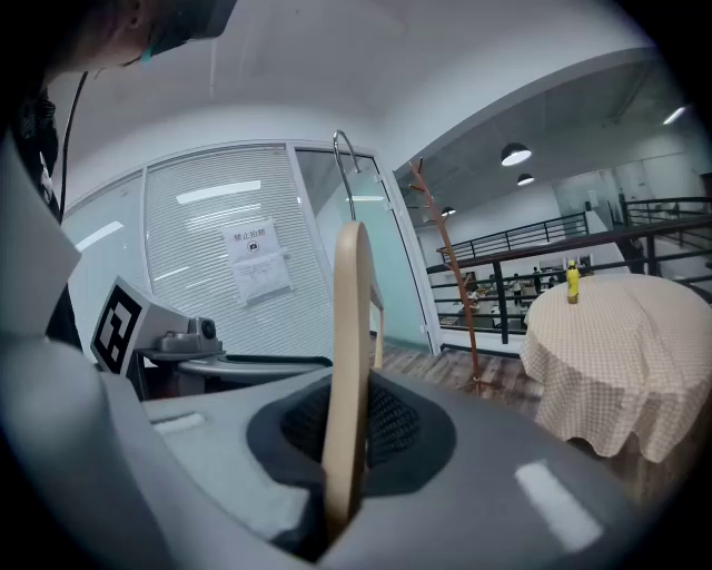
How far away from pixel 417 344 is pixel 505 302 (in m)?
1.15

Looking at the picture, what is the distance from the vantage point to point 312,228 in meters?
1.21

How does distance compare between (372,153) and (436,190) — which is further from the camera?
(436,190)

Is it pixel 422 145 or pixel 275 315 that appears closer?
pixel 275 315

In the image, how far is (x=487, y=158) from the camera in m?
3.92

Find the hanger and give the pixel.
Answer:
(347, 366)

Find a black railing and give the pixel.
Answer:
(623,241)

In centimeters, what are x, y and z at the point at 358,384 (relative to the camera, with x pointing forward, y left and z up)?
(7.1, -0.1, -4.6)

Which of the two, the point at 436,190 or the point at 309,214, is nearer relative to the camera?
the point at 309,214

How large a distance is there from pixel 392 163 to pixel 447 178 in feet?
16.73

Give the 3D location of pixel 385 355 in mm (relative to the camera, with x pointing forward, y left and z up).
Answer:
(2270, -406, -1016)

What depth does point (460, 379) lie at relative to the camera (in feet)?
4.38

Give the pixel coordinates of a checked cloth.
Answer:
[613, 357]

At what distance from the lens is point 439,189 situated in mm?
5825

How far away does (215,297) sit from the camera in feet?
2.74

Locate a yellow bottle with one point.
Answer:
[573, 281]

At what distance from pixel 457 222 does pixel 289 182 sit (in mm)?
8026

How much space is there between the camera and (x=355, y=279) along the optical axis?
3.37 inches

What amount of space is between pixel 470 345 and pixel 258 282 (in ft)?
7.02

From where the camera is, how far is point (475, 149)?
11.381 ft

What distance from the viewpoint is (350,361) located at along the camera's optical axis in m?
0.07
